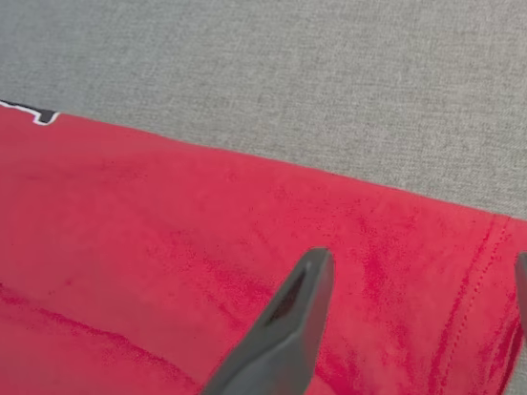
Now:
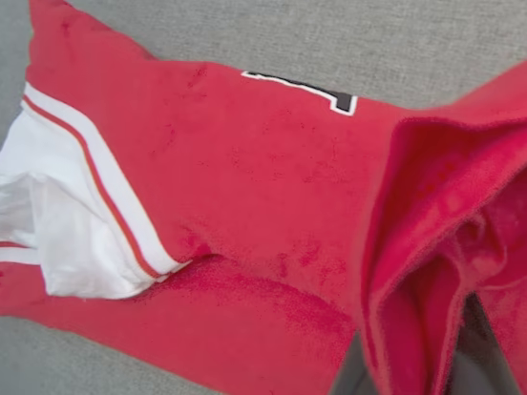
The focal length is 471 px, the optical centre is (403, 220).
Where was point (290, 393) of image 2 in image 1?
out of view
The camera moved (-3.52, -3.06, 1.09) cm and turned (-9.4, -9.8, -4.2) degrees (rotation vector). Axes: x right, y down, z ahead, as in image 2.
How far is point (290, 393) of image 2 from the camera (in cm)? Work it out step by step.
Match in image 1: out of view, so can't triangulate
Estimated depth ≈ 19.1 cm
